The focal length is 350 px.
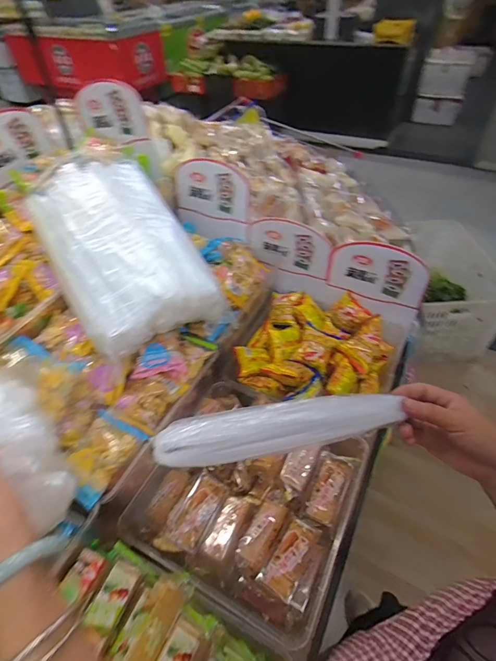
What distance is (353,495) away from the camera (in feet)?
1.807

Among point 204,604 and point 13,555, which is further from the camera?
point 204,604

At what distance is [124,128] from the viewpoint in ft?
2.810

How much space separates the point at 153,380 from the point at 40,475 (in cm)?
19.9

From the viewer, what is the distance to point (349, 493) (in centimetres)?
54.5

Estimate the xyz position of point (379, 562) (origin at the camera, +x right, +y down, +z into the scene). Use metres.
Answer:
(0.476, 0.841, 1.284)

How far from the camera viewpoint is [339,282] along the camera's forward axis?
0.815 meters

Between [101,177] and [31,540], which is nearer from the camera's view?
[31,540]

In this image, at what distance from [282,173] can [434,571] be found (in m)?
1.496

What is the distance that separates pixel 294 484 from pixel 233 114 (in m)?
2.336

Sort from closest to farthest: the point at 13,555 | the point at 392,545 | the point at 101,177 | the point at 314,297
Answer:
the point at 13,555 < the point at 101,177 < the point at 314,297 < the point at 392,545

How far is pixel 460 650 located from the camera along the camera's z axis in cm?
23.8

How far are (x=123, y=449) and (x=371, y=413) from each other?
343mm

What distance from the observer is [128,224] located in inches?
21.98

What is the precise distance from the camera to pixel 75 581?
43.1 centimetres

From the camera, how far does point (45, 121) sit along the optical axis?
3.154ft

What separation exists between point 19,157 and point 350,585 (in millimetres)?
1613

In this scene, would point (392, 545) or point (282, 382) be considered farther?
point (392, 545)

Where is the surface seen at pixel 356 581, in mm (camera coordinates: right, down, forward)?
(378, 875, 1234)

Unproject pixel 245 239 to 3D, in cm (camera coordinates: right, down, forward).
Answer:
(-0.6, -22.1, 86.2)

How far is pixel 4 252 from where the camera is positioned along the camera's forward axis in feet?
2.053

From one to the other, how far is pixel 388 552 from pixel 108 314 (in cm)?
136.2

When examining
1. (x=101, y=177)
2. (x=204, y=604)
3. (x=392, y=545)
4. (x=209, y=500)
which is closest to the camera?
(x=204, y=604)
